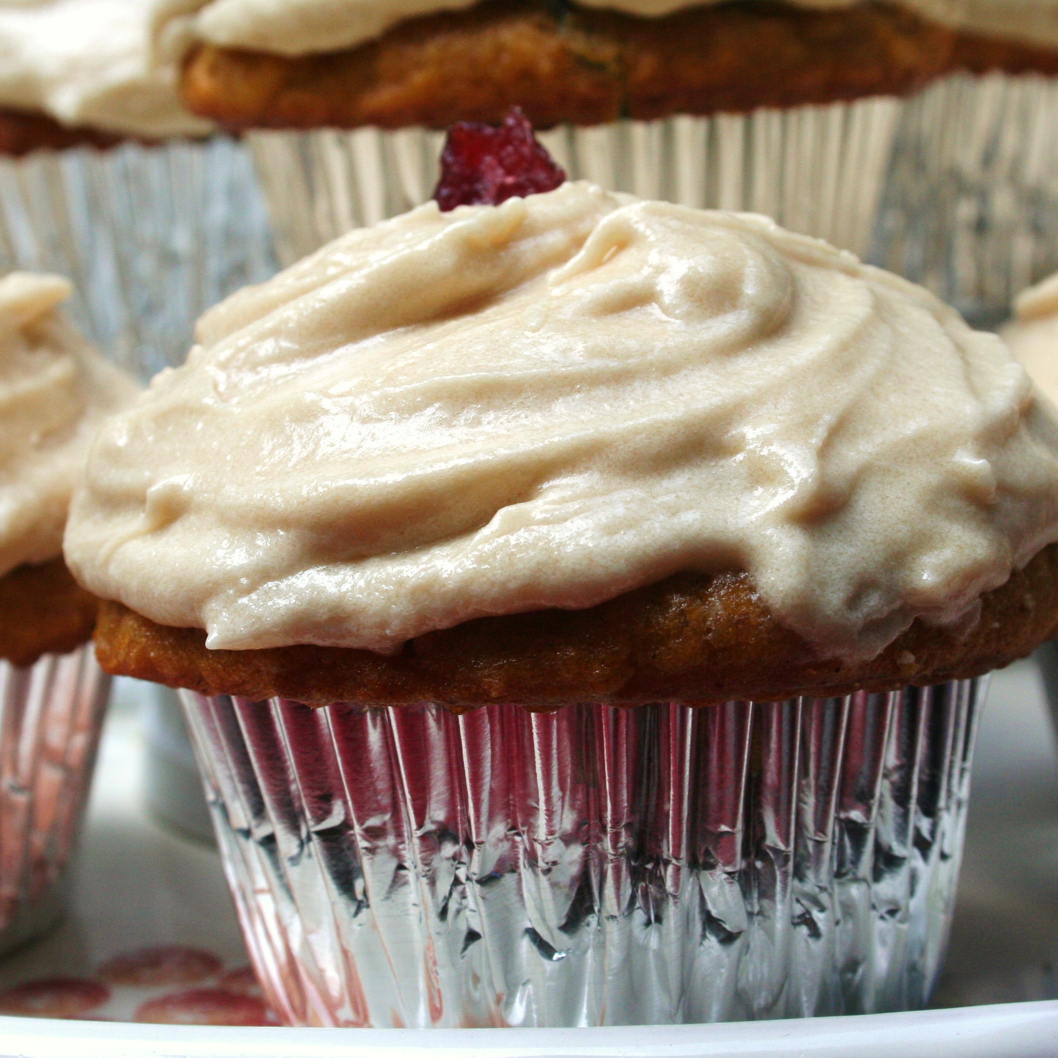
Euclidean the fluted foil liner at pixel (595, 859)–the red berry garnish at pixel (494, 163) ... 0.06 meters.
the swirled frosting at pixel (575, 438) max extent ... 0.07 meters.
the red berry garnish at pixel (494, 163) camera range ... 0.21 meters.
